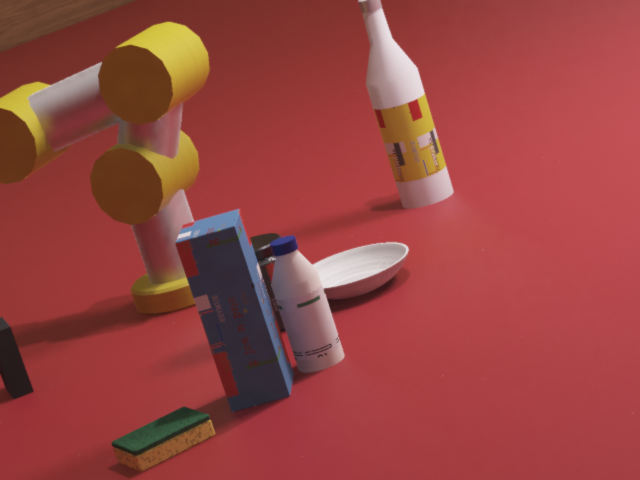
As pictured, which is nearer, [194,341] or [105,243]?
[194,341]

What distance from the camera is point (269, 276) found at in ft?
7.83

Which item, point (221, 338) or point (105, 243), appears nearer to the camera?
point (221, 338)

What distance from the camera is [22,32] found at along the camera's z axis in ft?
20.01

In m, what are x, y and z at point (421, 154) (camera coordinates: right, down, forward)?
(0.143, -0.120, 2.758)

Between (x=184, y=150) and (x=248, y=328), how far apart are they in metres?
0.56

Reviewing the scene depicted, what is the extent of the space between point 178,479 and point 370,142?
4.379ft

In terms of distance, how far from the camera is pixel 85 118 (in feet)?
8.52

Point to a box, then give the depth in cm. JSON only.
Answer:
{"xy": [12, 364], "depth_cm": 246.9}

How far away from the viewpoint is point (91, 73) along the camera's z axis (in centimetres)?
259.4

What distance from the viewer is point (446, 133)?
317.2 centimetres

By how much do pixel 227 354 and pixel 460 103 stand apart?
4.251ft

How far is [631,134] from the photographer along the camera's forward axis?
281.3 centimetres

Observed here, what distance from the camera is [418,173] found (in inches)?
108.81

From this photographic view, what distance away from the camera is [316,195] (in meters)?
3.03

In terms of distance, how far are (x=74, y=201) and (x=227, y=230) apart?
1.47m

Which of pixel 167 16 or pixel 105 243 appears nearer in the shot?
pixel 105 243

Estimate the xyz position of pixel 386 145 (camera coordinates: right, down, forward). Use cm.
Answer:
(9.4, -13.4, 277.6)
